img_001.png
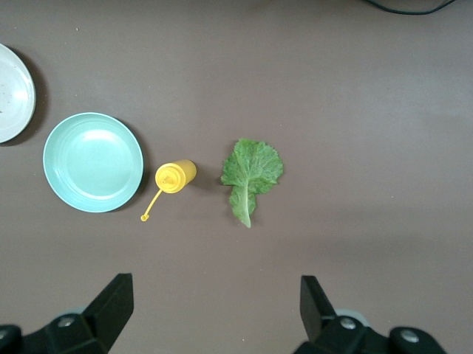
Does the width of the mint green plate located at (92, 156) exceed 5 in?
Yes.
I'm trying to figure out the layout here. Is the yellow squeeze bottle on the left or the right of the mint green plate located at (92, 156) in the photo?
Right.
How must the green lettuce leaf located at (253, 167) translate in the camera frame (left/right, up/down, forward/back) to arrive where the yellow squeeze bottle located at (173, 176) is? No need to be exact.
5 in left, then 1 in down, then 5 in back.
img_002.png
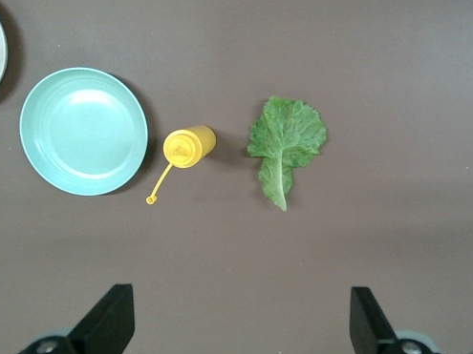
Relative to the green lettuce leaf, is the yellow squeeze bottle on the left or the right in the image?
Left.
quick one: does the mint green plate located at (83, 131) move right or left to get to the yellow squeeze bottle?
Right.
